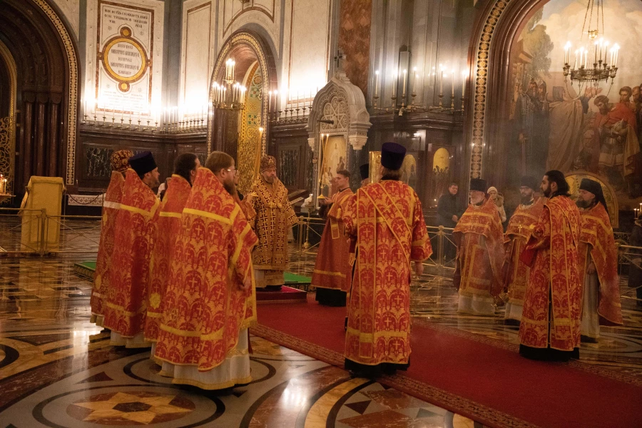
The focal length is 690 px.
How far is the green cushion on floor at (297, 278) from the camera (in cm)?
984.4
